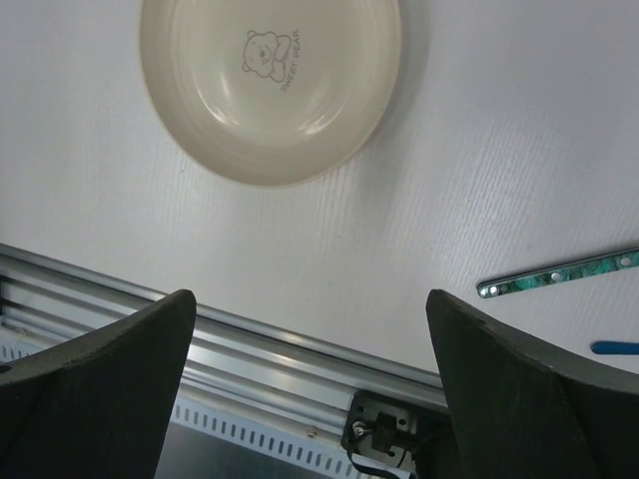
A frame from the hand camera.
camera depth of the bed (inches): bed not visible
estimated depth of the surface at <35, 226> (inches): 15.9
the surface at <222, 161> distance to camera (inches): 12.8
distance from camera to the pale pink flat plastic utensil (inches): not found
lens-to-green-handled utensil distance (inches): 11.7
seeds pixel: not visible
